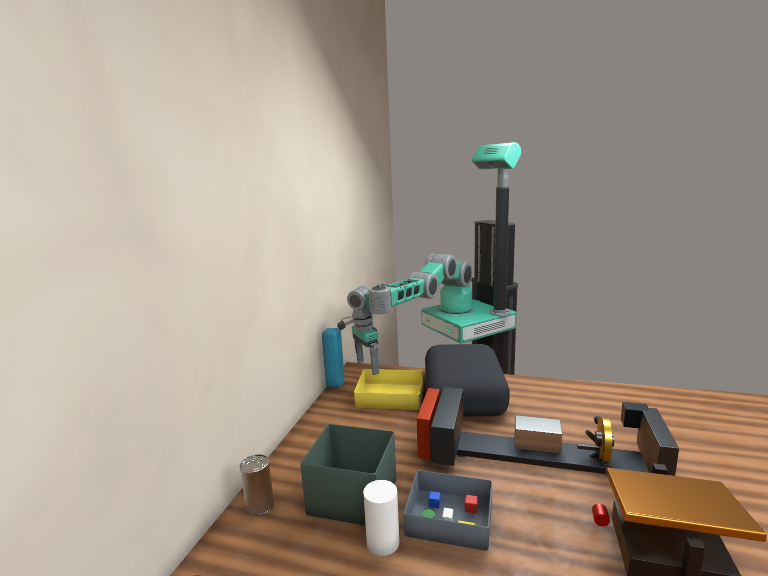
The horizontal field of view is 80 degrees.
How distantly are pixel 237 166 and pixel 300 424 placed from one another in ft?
2.650

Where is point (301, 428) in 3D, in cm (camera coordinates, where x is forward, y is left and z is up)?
(142.9, 25.7, -43.8)

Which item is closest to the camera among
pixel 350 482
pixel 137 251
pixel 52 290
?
pixel 52 290

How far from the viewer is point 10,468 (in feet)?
2.048

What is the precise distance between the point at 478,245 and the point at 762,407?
3.846ft

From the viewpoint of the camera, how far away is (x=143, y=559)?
860 mm

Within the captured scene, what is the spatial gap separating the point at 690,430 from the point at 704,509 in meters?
0.571

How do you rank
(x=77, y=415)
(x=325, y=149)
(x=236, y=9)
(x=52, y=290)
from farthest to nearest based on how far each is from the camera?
(x=325, y=149)
(x=236, y=9)
(x=77, y=415)
(x=52, y=290)

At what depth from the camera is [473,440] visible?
1.294 metres

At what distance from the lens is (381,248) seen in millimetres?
2349

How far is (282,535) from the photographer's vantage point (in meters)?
1.016

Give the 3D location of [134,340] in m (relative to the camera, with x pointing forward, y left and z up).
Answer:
(0.824, 0.449, -0.094)

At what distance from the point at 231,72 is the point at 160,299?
22.40 inches

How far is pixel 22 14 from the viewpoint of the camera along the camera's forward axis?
2.040ft

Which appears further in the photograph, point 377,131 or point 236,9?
point 377,131

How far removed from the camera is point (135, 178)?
2.674ft

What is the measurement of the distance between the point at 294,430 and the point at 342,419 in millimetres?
154

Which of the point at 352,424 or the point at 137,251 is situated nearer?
the point at 137,251

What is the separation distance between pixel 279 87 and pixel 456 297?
3.681 ft

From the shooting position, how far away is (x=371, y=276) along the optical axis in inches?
86.50

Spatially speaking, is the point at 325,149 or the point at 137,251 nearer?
the point at 137,251

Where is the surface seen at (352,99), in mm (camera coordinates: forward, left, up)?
(1872, 129, 770)

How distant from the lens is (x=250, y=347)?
3.911 feet
